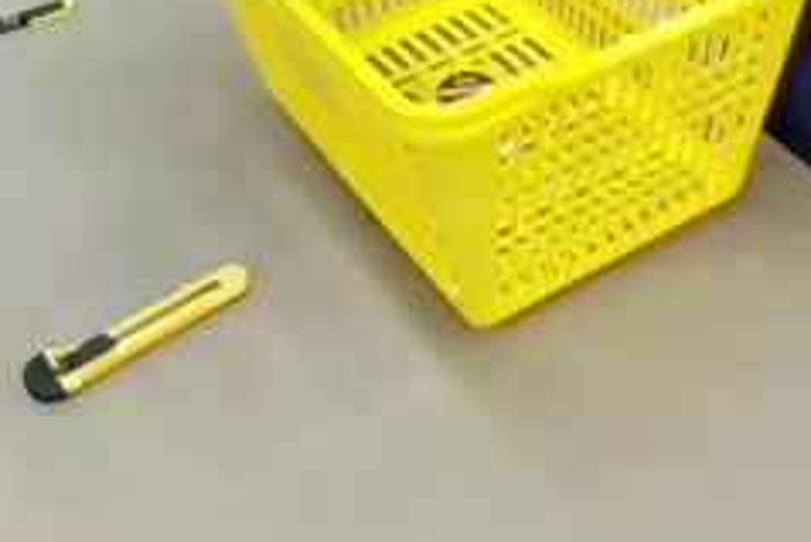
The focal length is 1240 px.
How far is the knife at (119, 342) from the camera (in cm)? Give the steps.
Real size ≈ 14.3 cm
Opposite edges: (29, 388), (249, 278)
Size in pixels = √((249 - 29)² + (388 - 278)²) = 246 px
Depth = focal length × real size / size in pixels = 1240 × 14.3 / 246 = 72.1 cm
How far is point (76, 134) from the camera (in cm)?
84.9
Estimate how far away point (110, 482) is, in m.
0.65
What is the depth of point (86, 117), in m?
0.86
